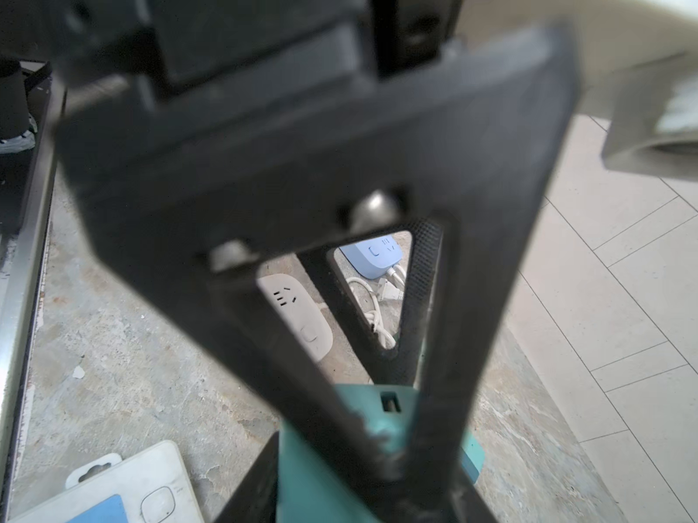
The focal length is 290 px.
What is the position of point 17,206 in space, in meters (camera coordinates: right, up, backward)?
(-0.266, 0.041, -0.238)

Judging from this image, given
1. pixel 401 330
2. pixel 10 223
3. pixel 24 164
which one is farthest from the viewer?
pixel 24 164

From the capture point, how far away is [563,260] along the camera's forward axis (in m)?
0.594

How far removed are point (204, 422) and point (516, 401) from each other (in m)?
0.479

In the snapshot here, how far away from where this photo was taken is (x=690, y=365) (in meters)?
0.452

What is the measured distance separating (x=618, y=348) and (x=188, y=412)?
26.53 inches

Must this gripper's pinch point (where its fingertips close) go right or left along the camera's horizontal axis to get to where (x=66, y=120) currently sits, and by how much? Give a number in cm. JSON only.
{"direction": "left", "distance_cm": 3.5}

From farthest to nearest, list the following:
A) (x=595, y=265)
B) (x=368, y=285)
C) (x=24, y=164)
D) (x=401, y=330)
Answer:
(x=595, y=265) → (x=368, y=285) → (x=24, y=164) → (x=401, y=330)

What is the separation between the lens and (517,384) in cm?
51.2

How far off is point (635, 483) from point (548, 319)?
0.279 meters

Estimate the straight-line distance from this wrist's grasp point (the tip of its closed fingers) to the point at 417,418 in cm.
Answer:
5.3

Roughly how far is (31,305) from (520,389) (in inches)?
25.17

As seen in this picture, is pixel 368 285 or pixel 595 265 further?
pixel 595 265

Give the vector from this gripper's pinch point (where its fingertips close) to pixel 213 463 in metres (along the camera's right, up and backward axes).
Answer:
(-0.100, -0.086, -0.120)

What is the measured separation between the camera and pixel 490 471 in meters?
0.358

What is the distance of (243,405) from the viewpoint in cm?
24.7

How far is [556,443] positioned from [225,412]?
537mm

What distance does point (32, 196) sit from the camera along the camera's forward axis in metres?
0.255

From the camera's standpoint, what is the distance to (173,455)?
0.179 meters

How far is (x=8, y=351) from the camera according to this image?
0.623ft

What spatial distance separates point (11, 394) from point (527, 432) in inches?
23.12

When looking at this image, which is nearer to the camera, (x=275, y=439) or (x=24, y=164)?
(x=275, y=439)

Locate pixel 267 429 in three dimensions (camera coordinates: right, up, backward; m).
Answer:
(-0.071, -0.136, -0.245)

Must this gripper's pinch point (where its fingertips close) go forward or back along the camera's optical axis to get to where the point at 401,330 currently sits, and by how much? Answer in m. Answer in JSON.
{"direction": "forward", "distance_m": 0.024}

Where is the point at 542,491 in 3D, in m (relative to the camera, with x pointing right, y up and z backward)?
(0.269, -0.299, -0.389)

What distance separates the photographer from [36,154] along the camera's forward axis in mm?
277
